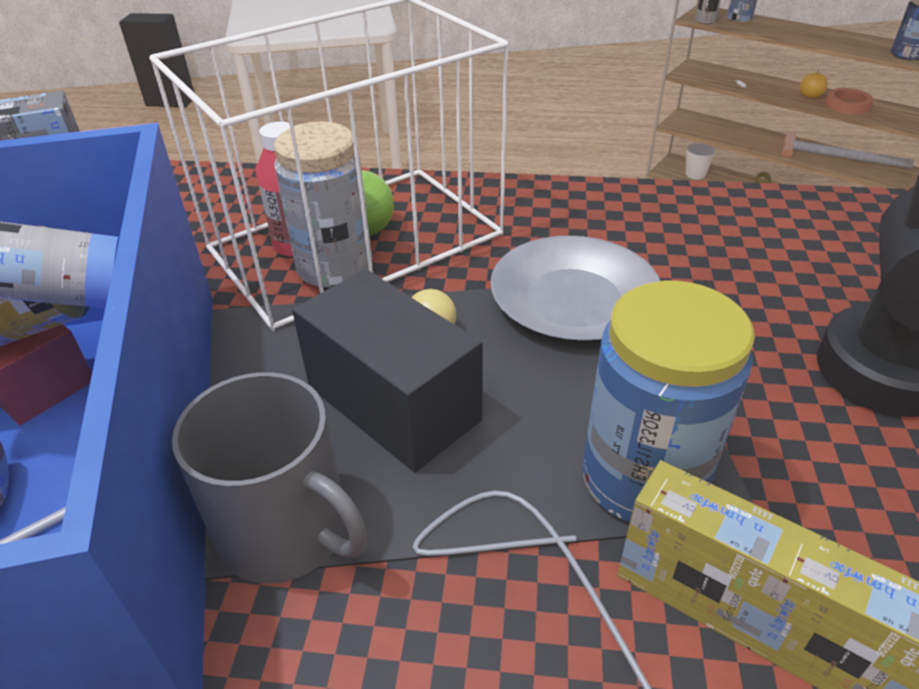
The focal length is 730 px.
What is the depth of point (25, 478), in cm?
51.3
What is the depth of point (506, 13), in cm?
288.5
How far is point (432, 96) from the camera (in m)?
2.675
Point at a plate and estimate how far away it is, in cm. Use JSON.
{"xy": [567, 283], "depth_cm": 66.3}
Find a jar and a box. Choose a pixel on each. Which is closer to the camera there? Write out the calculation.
Jar: pixel (323, 200), depth ≈ 60.3 cm
Box: pixel (391, 366), depth ≈ 47.6 cm
Depths: 47.6 < 60.3
Closer to the camera: box
